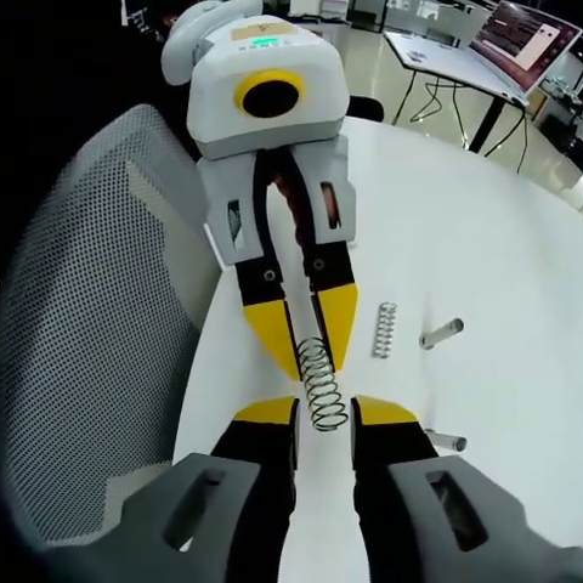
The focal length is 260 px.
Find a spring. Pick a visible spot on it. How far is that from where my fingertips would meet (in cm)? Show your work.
Where the fingertips would meet: at (324, 403), depth ~ 12.5 cm
Spring: at (385, 321), depth ~ 23.1 cm
Forward = object depth - fingertip depth = 23.1 - 12.5 = 10.6 cm
Right of the fingertips ~ 5.9 cm
Down from the fingertips ~ -2.9 cm
Total distance = sqrt(forward**2 + right**2 + down**2) = sqrt(10.6**2 + 5.9**2 + (-2.9)**2) = 12.5 cm
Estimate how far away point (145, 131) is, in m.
0.148
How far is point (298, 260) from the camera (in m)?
0.261
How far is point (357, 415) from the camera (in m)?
0.091
